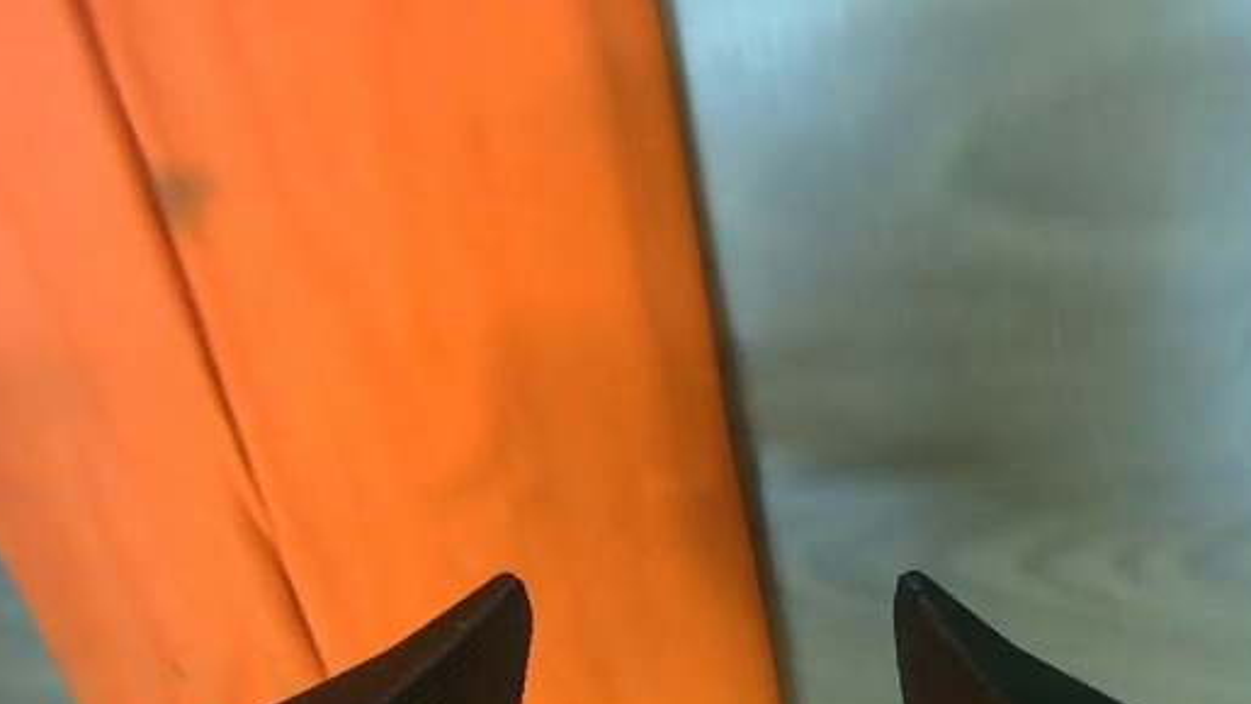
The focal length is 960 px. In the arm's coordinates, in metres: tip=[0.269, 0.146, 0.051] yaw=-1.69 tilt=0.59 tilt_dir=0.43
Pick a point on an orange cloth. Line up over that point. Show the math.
Orange cloth: pixel (336, 328)
Where the gripper would land: (779, 500)
Error right in the picture: about -0.093 m
Error up in the picture: about 0.029 m
Picture right, in the arm's axes = (cos(yaw), sin(yaw)) = (cos(-1.69), sin(-1.69)) = (-0.119, -0.993)
Picture up, in the arm's axes = (-sin(yaw), cos(yaw)) = (0.993, -0.119)
Move = error right * picture right + error up * picture up = -0.093 * (-0.119, -0.993) + 0.029 * (0.993, -0.119) = (0.040, 0.089) m
Target = tip + move = (0.269, 0.146) + (0.040, 0.089) = (0.309, 0.235) m
Distance to move = sqrt(0.040^2 + 0.089^2) = 0.098 m
Lined up before moving (within 0.02 m)? 0.098 >= 0.02, so no
